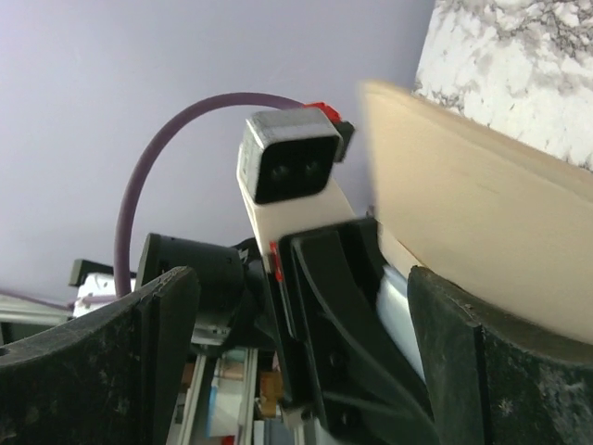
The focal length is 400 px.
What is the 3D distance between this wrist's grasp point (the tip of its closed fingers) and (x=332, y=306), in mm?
36

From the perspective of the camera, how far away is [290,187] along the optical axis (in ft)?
0.665

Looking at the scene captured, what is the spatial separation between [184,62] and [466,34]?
41.0cm

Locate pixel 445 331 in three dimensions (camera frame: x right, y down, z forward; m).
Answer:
(0.039, 0.029, 0.104)

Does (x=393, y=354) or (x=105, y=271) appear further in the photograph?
(x=105, y=271)

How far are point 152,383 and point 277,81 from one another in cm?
60.2

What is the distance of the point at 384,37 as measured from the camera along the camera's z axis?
0.625 meters

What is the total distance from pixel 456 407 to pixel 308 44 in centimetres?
61.9

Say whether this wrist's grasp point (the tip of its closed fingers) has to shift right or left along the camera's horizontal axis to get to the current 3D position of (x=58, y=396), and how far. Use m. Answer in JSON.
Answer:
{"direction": "left", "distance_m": 0.044}

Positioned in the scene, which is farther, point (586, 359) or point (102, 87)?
point (102, 87)

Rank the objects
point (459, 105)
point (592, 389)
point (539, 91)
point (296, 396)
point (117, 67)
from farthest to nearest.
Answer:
1. point (117, 67)
2. point (459, 105)
3. point (539, 91)
4. point (296, 396)
5. point (592, 389)

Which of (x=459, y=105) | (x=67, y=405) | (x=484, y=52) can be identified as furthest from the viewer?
(x=459, y=105)

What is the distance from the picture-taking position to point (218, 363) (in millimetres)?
2706

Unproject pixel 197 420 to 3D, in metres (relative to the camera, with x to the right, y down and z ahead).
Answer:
(-0.601, 1.212, 2.467)

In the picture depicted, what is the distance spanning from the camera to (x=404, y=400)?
0.159 m

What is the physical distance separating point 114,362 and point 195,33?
62.1 centimetres

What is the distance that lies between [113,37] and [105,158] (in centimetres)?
19.2

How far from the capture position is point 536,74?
1.052 feet

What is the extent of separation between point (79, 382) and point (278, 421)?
2.516 meters

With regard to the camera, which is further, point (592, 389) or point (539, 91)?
point (539, 91)

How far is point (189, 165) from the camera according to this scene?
70.2 cm

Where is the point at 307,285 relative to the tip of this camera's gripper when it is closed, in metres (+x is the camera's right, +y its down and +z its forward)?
(0.003, 0.010, 0.042)

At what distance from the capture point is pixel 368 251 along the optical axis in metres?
0.192

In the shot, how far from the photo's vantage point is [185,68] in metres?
0.634

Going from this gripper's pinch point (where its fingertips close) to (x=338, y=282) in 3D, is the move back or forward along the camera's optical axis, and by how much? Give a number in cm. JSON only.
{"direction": "forward", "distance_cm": 3.4}

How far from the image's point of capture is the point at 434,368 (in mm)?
115

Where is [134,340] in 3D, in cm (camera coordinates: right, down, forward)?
(-3.9, 2.9, 10.0)
